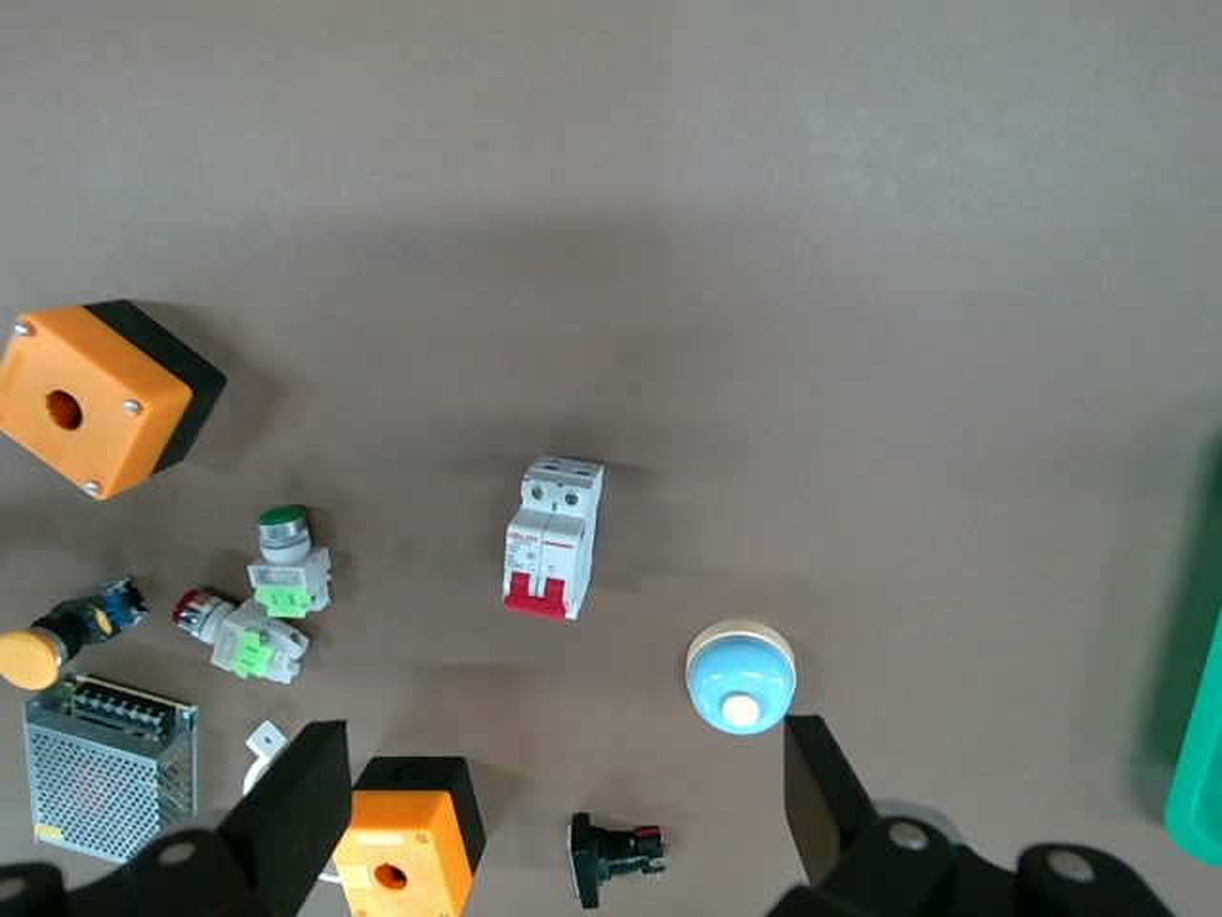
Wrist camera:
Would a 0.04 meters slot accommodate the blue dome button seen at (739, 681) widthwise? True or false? false
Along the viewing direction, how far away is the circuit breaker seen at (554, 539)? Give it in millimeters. 362
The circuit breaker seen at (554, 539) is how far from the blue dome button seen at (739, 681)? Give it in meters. 0.136
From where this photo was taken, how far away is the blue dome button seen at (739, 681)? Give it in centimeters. 40.6
